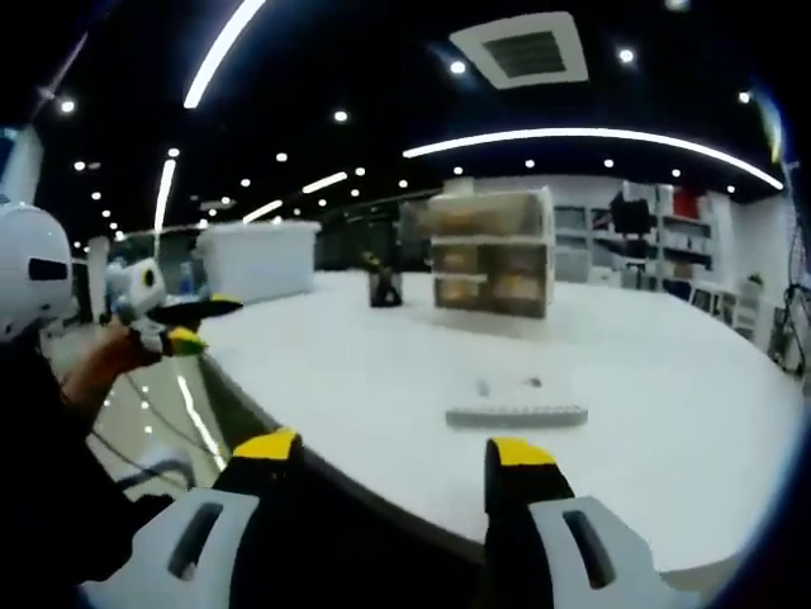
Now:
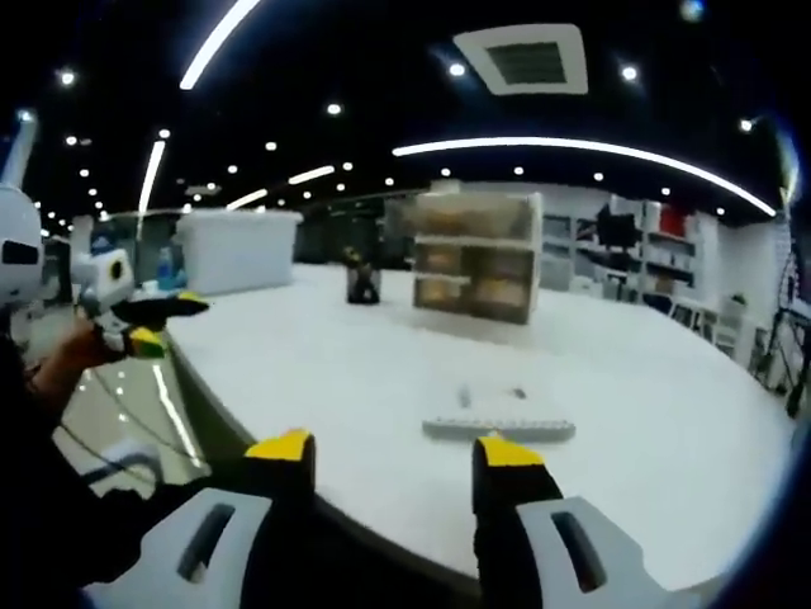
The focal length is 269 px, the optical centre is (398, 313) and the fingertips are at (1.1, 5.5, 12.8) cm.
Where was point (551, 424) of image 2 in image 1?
[564, 409]
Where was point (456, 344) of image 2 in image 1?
[475, 340]
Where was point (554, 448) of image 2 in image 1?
[566, 432]
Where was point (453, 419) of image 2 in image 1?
[469, 407]
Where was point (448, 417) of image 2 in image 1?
[465, 406]
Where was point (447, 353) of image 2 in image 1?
[467, 349]
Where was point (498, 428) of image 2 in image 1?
[513, 415]
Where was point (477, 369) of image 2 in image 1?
[494, 362]
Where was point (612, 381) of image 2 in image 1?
[626, 368]
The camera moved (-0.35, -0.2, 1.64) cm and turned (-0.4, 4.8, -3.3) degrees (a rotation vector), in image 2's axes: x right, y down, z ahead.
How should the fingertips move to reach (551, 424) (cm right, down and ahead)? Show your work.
Match in image 1: (564, 409)
Lens distortion: too large to triangulate
Estimated depth ≈ 15.5 cm
Right of the camera ≈ 10.8 cm
Down from the camera ≈ 7.8 cm
Offset = (right, down, depth) − fingertips = (10.8, 7.8, 15.5) − (1.1, 5.5, 12.8) = (9.7, 2.3, 2.7) cm
Is that point where the fingertips would close? no
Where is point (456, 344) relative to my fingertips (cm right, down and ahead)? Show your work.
Match in image 1: (475, 340)
Lens distortion: small
Corrected for the turn = (475, 340) rotated by (0.4, -4.8, 3.3) degrees = (450, 341)
Parallax in x = 450 − 456 = -6 px, too small to triangulate
Estimated depth ≈ 35.4 cm
Right of the camera ≈ 7.8 cm
Down from the camera ≈ 4.2 cm
Offset = (right, down, depth) − fingertips = (7.8, 4.2, 35.4) − (1.1, 5.5, 12.8) = (6.7, -1.3, 22.6) cm
Is that point where the fingertips would close? no
